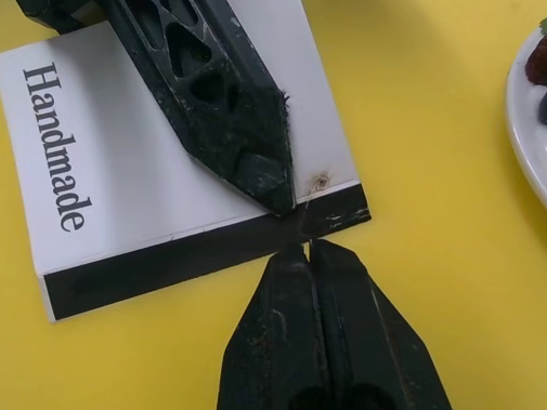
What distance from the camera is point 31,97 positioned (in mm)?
110

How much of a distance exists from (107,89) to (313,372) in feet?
0.29

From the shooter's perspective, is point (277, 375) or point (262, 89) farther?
point (262, 89)

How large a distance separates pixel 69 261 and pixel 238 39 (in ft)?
0.22

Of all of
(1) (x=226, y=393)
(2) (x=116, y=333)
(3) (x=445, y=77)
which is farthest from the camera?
(3) (x=445, y=77)

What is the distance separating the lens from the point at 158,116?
108mm

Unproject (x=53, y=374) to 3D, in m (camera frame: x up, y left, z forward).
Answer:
(-0.038, 0.050, 0.092)

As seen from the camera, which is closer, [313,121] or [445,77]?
[313,121]

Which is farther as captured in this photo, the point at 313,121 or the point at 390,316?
the point at 313,121

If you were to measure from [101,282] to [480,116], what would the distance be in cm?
12.2

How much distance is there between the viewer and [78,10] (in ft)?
0.35

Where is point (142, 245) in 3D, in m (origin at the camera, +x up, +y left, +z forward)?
(-0.010, 0.032, 0.102)

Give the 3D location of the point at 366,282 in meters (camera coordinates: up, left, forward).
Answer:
(-0.015, -0.017, 0.078)

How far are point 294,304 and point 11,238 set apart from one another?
0.08 meters

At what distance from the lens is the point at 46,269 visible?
10.0 centimetres

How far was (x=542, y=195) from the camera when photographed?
0.346 feet

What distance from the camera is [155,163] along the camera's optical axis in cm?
10.6

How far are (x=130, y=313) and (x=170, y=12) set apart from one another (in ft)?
0.24

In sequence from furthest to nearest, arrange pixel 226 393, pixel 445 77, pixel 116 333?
1. pixel 445 77
2. pixel 116 333
3. pixel 226 393

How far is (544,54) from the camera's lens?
0.387ft

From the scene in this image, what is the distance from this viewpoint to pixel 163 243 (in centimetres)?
10.2

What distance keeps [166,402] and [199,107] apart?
0.07 meters

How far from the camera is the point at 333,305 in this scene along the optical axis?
7.2 cm
